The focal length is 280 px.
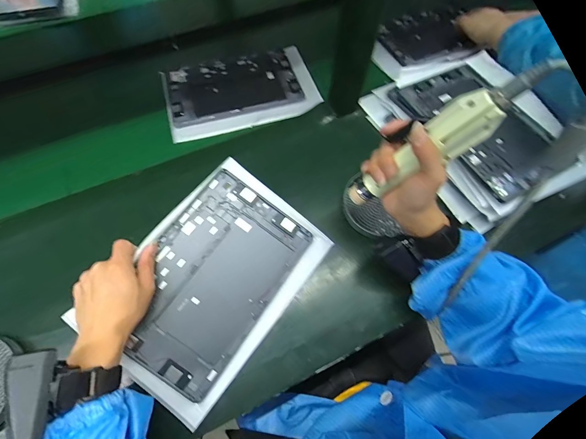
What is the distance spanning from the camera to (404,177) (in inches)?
11.86

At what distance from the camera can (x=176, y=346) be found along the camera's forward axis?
0.342 m

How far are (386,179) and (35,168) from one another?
2.361 ft

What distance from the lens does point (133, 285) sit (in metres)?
0.315

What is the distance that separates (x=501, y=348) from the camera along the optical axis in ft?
1.082

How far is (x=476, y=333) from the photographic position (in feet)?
1.144

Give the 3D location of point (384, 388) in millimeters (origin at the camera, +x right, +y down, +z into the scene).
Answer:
(132, 244, 401)

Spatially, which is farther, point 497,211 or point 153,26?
point 153,26

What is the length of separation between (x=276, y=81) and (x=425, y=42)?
1.245 feet

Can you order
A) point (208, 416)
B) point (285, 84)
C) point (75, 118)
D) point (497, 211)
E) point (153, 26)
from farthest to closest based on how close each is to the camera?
point (153, 26), point (75, 118), point (285, 84), point (497, 211), point (208, 416)

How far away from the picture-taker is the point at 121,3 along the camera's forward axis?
0.906m

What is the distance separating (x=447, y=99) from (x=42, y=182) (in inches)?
32.83

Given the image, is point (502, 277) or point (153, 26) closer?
point (502, 277)

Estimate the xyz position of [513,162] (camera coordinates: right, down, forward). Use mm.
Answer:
(339, -87, 426)

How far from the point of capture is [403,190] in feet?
1.002

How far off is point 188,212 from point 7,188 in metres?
0.482

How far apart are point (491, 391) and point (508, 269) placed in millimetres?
145

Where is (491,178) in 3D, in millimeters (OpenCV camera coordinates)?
(297, -62, 415)

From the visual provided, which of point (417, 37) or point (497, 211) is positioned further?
point (417, 37)

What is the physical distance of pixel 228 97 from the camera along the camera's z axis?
0.562 m

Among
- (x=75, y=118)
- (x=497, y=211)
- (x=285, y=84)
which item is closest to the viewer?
(x=497, y=211)

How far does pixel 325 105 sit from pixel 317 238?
0.280 m

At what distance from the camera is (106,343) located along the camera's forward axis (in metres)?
0.282
